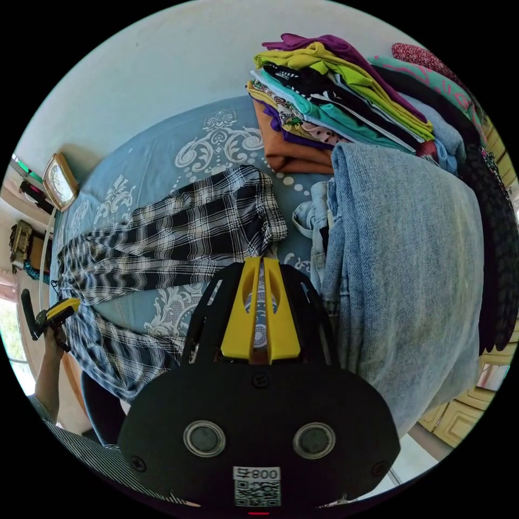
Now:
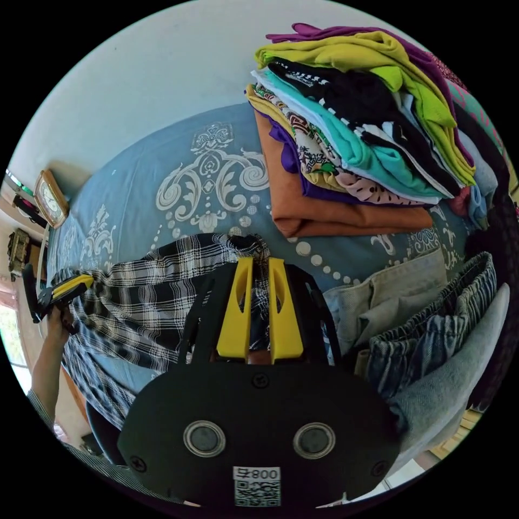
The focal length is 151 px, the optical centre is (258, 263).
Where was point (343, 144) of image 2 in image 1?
[301, 106]
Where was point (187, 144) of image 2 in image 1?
[199, 124]
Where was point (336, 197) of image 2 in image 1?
[308, 143]
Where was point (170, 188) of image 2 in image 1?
[187, 153]
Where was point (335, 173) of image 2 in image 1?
[301, 123]
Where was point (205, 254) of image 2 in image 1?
[216, 188]
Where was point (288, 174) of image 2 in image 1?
[275, 131]
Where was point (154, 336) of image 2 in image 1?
[167, 254]
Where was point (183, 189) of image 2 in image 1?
[198, 153]
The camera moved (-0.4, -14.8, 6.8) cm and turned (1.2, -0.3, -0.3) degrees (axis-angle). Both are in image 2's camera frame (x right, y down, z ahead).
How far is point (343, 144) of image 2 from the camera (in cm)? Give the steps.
Match in image 1: (301, 106)
Lens distortion: too large to triangulate
Depth by eye ~ 10.0 cm
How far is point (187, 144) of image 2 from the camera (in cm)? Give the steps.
Match in image 1: (199, 124)
Lens distortion: too large to triangulate
Depth by eye ~ 32.6 cm
